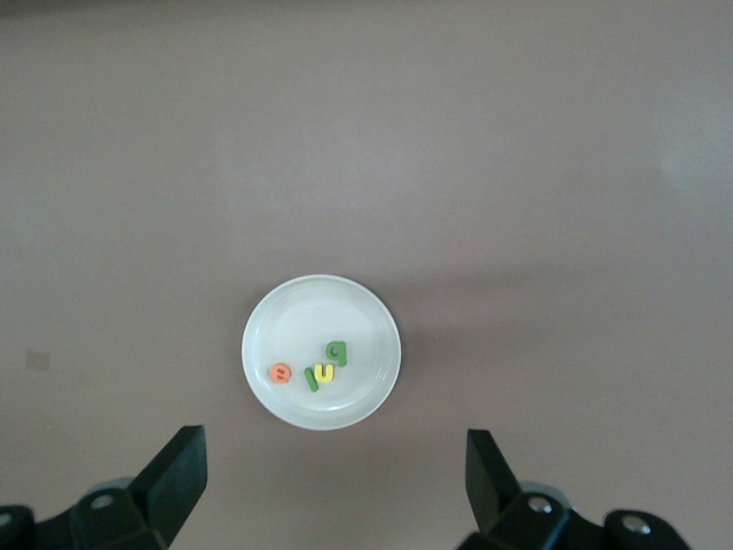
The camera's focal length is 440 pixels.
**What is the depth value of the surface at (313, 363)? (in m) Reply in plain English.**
Judging by eye, the surface at (313, 363) is 0.573 m from the camera.

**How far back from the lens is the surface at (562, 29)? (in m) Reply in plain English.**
From the lens, the surface at (562, 29) is about 0.526 m away.

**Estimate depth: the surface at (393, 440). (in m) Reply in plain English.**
Looking through the camera, the surface at (393, 440) is about 0.587 m away.

